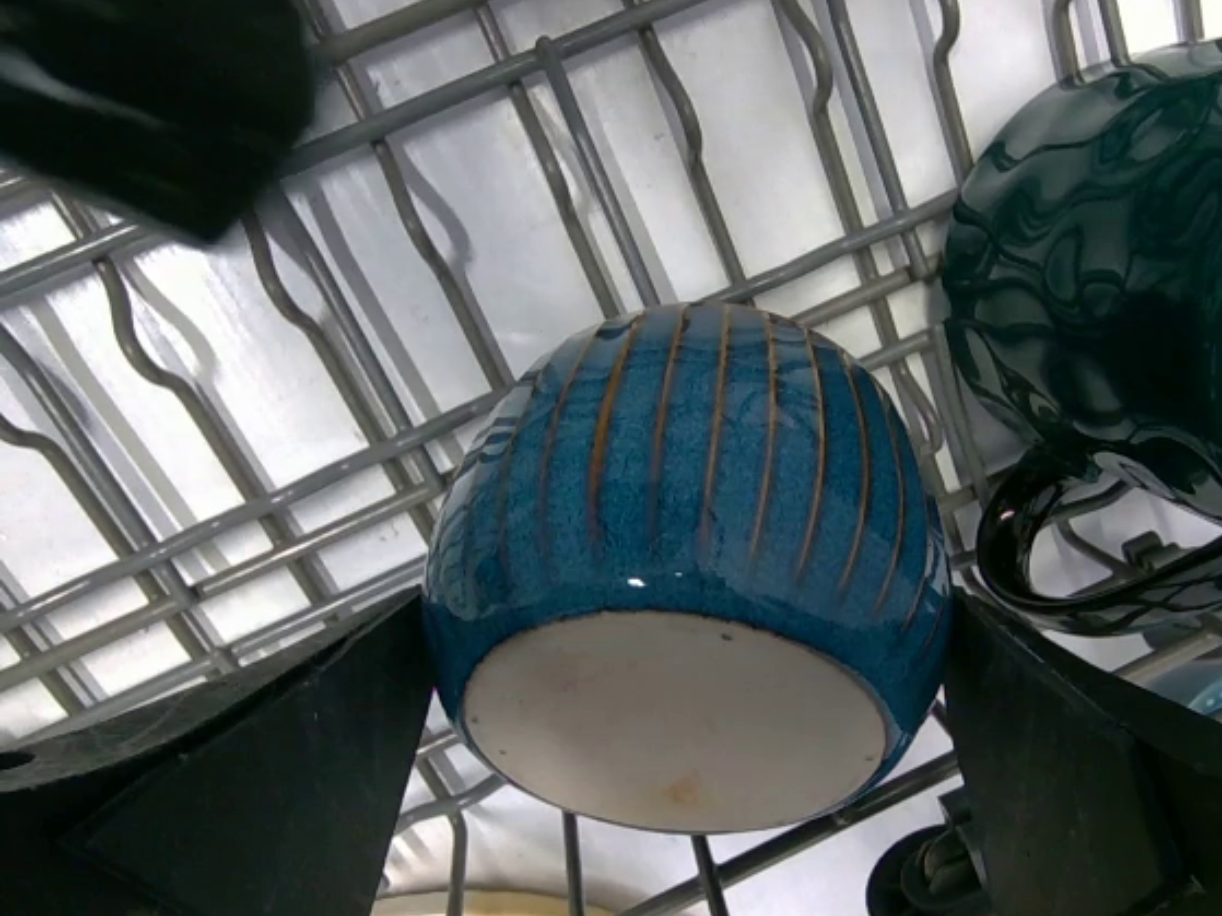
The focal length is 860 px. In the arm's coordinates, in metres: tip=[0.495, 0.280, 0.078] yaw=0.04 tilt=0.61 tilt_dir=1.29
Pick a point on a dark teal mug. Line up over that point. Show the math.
Dark teal mug: pixel (1137, 224)
Spot straight below the gripper: (685, 609)
Gap right in the image ≈ 0.073 m
Gap up in the image ≈ 0.064 m
Image right, in the arm's axes = (cos(yaw), sin(yaw)) = (cos(0.04), sin(0.04)) = (0.999, 0.040)
Image up, in the arm's axes = (-sin(yaw), cos(yaw)) = (-0.040, 0.999)
Move = gap right × image right + gap up × image up = 0.073 × (0.999, 0.040) + 0.064 × (-0.040, 0.999) = (0.070, 0.067) m
Target = tip + move = (0.495, 0.280) + (0.070, 0.067) = (0.565, 0.347) m
Distance to move = √(0.070² + 0.067²) = 0.097 m
Already lined up (within 0.02 m)? 0.097 ≥ 0.02, so no
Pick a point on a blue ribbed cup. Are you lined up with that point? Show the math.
Blue ribbed cup: pixel (689, 508)
Spot straight below the gripper: (685, 609)
Gap right in the image ≈ -0.005 m
Gap up in the image ≈ 0.029 m
Image right, in the arm's axes = (cos(yaw), sin(yaw)) = (cos(0.04), sin(0.04)) = (0.999, 0.040)
Image up, in the arm's axes = (-sin(yaw), cos(yaw)) = (-0.040, 0.999)
Move = gap right × image right + gap up × image up = -0.005 × (0.999, 0.040) + 0.029 × (-0.040, 0.999) = (-0.006, 0.029) m
Target = tip + move = (0.495, 0.280) + (-0.006, 0.029) = (0.489, 0.309) m
Distance to move = √((-0.006)² + 0.029²) = 0.030 m
Lined up (within 0.02 m)? 0.030 ≥ 0.02, so no
